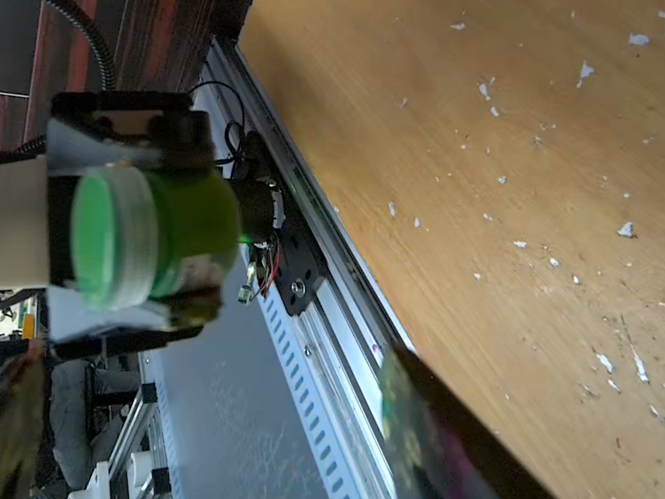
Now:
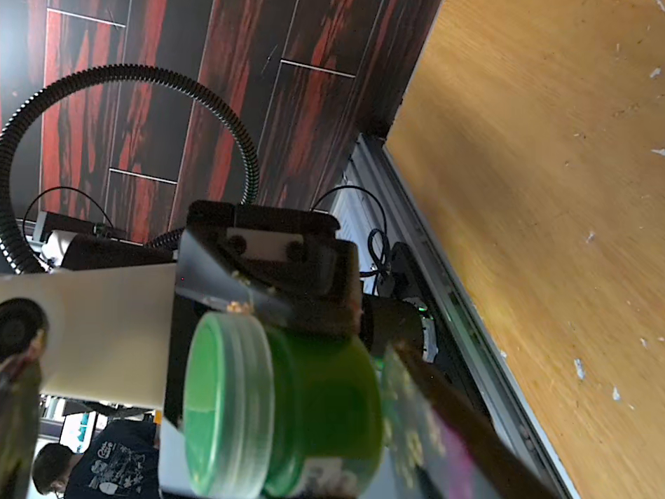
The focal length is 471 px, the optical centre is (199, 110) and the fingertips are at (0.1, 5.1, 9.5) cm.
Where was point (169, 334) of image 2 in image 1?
[46, 218]
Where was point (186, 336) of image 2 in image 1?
[65, 207]
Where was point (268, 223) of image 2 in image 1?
[130, 104]
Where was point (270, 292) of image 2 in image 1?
[142, 145]
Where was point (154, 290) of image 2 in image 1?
[25, 181]
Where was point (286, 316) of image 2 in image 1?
[159, 159]
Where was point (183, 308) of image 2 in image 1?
[59, 186]
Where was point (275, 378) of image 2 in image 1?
[155, 203]
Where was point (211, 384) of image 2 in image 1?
[100, 223]
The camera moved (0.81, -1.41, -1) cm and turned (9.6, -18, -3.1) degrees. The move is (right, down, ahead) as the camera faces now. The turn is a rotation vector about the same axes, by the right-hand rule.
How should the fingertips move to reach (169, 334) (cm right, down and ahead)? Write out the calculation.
Same point in image 1: (46, 218)
Lens distortion: small, but non-square pixels can throw off triangulation
Estimated depth ≈ 18.9 cm
Right of the camera ≈ -1.2 cm
Down from the camera ≈ 8.4 cm
Offset = (right, down, depth) - fingertips = (-1.2, 8.4, 18.9) - (0.1, 5.1, 9.5) = (-1.3, 3.3, 9.4) cm
Between the fingers? no
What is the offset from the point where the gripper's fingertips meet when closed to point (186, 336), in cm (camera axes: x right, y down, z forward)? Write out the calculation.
Same point in image 1: (65, 207)
Lens distortion: small, but non-square pixels can throw off triangulation
Estimated depth ≈ 16.8 cm
Right of the camera ≈ -0.5 cm
Down from the camera ≈ 7.5 cm
Offset = (right, down, depth) - fingertips = (-0.5, 7.5, 16.8) - (0.1, 5.1, 9.5) = (-0.6, 2.4, 7.3) cm
Between the fingers? no
